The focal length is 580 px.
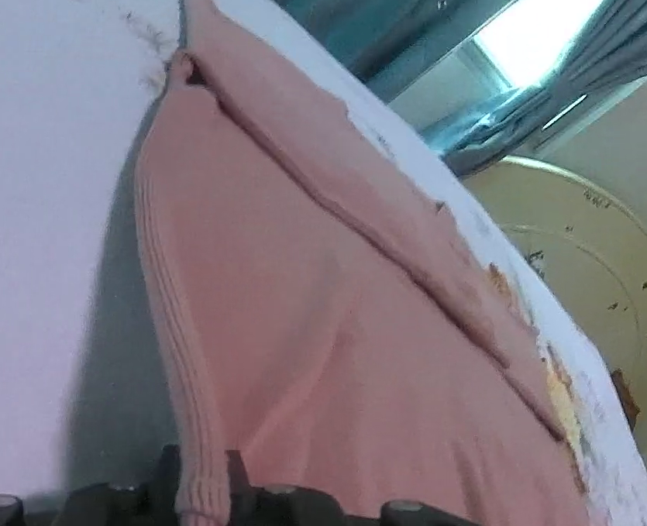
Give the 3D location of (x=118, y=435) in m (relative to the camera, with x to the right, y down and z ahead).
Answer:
(-0.053, 0.045, 0.140)

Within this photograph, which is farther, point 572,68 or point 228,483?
point 572,68

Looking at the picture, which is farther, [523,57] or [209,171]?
[523,57]

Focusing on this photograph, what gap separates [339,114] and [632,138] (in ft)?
5.44

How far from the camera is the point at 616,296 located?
6.669 ft

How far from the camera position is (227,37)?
38.8 centimetres

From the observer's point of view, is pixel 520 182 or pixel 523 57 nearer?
pixel 523 57

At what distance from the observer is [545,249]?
6.246 ft

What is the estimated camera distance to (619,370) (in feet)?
7.36

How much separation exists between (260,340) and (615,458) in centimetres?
80.6

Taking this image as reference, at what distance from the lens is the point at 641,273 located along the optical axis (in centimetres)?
197.7

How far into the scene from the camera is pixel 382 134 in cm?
64.1

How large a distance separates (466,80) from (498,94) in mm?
108

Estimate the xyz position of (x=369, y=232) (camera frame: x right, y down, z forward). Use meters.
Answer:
(0.028, -0.018, 0.351)

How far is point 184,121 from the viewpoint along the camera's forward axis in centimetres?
25.4

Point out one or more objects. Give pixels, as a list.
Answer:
- pink garment (294, 280)

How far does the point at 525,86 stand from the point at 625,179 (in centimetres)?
56.0

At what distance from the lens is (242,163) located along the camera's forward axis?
0.914 feet
